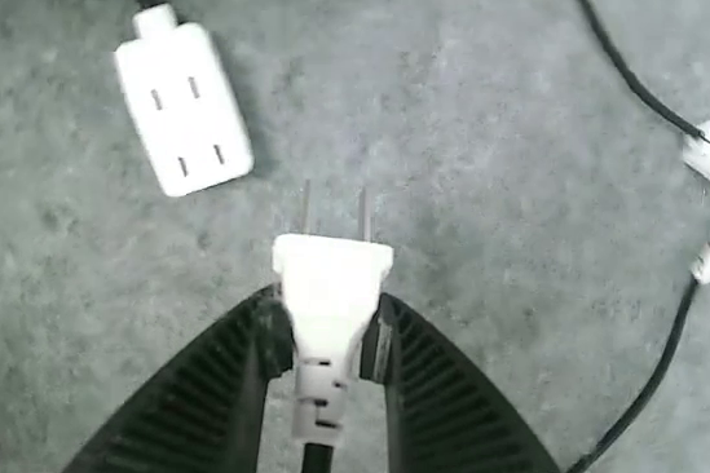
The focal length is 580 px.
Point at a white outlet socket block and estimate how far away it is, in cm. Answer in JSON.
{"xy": [184, 114], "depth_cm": 18.3}
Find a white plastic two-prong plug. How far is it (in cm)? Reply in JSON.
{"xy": [330, 275], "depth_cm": 12.0}
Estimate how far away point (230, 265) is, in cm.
22.2
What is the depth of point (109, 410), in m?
0.230
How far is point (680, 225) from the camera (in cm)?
25.0
